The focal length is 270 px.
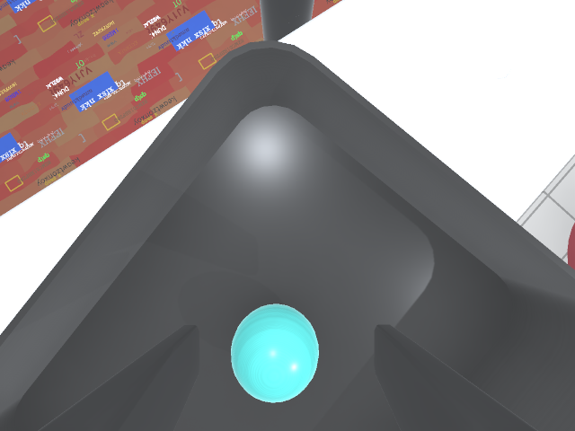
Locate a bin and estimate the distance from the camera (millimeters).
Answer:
[305,239], 142 millimeters

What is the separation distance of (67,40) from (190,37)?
42.1 centimetres

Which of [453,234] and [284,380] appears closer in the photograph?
[284,380]

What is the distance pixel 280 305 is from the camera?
125 millimetres

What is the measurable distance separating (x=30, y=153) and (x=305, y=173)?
47.97 inches

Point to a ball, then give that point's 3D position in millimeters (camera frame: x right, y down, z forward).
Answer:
[274,353], at (-5, 54, 105)

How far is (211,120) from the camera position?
111 mm

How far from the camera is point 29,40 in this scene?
928 mm

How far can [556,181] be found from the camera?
0.148 m

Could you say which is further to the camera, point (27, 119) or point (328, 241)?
point (27, 119)

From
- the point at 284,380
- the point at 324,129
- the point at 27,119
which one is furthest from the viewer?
the point at 27,119

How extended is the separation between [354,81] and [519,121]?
94 mm

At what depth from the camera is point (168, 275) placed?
141mm

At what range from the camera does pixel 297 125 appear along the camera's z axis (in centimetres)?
14.1

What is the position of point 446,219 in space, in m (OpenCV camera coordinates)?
(0.075, 0.002, 0.127)

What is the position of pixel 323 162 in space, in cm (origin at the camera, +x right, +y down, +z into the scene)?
(1.9, -2.8, 14.2)

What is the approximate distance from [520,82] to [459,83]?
0.111 ft

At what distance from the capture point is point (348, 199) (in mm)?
142

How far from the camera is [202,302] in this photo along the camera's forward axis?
14.2 centimetres
